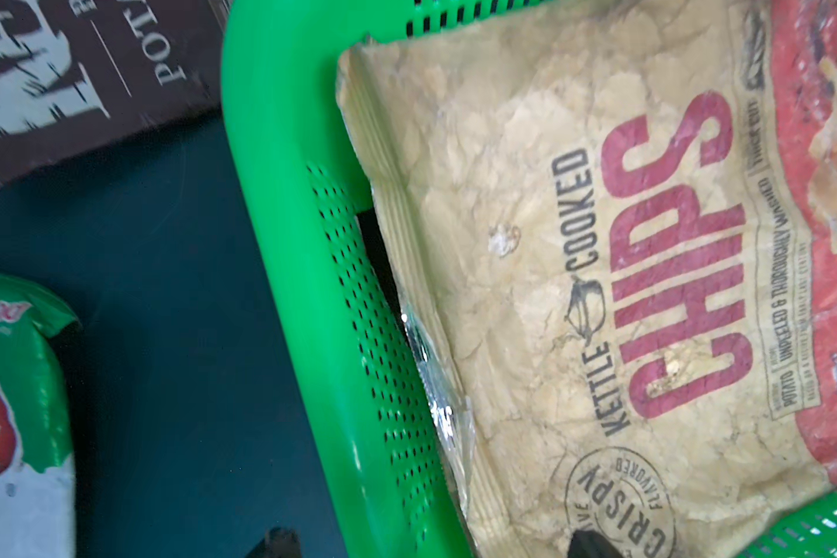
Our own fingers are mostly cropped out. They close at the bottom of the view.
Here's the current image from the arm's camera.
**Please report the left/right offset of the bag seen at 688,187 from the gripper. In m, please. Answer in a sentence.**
The sideways correction needed to align the end effector with the bag seen at 688,187 is 0.088 m right.

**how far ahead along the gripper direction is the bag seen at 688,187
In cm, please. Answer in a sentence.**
For the fingertips to be even with the bag seen at 688,187, the arm must advance 8.1 cm.

